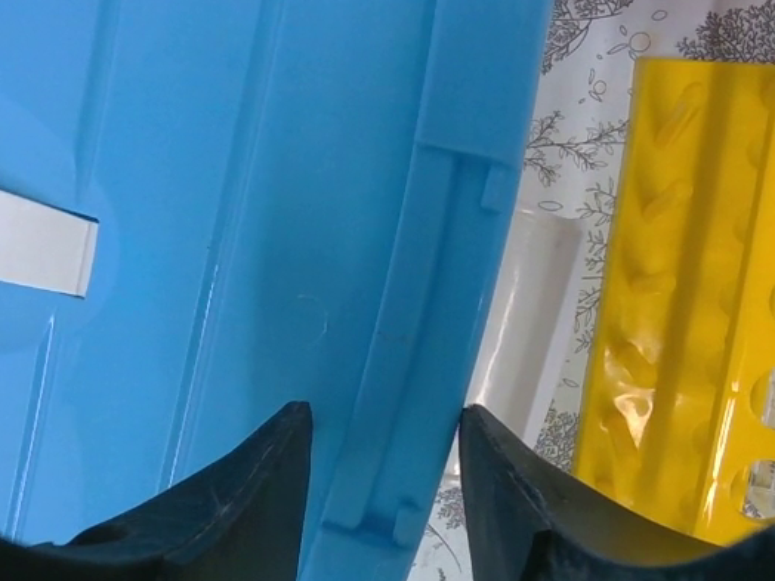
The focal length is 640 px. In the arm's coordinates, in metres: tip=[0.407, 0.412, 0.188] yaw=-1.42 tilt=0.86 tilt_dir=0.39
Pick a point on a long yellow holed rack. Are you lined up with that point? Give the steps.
Long yellow holed rack: at (710, 244)
Where the gripper would land, going straight down: (384, 419)
Offset right in the image ≈ 0.100 m
Offset up in the image ≈ 0.054 m
Image right, in the arm's axes = (cos(yaw), sin(yaw)) = (cos(-1.42), sin(-1.42)) = (0.150, -0.989)
Image up, in the arm's axes = (-sin(yaw), cos(yaw)) = (0.989, 0.150)
Move = offset right × image right + offset up × image up = 0.100 × (0.150, -0.989) + 0.054 × (0.989, 0.150) = (0.068, -0.091) m
Target = tip + move = (0.407, 0.412) + (0.068, -0.091) = (0.475, 0.321) m
Distance to move = √(0.068² + (-0.091)²) = 0.114 m
Lined up (within 0.02 m)? 0.114 ≥ 0.02, so no
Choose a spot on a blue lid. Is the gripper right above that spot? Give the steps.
Blue lid: at (274, 123)
Where the gripper would land, going straight down: (384, 419)
Offset right in the image ≈ -0.027 m
Offset up in the image ≈ 0.070 m
Image right, in the arm's axes = (cos(yaw), sin(yaw)) = (cos(-1.42), sin(-1.42)) = (0.150, -0.989)
Image up, in the arm's axes = (-sin(yaw), cos(yaw)) = (0.989, 0.150)
Move = offset right × image right + offset up × image up = -0.027 × (0.150, -0.989) + 0.070 × (0.989, 0.150) = (0.065, 0.037) m
Target = tip + move = (0.407, 0.412) + (0.065, 0.037) = (0.472, 0.449) m
Distance to move = √(0.065² + 0.037²) = 0.075 m
Lined up (within 0.02 m)? 0.075 ≥ 0.02, so no
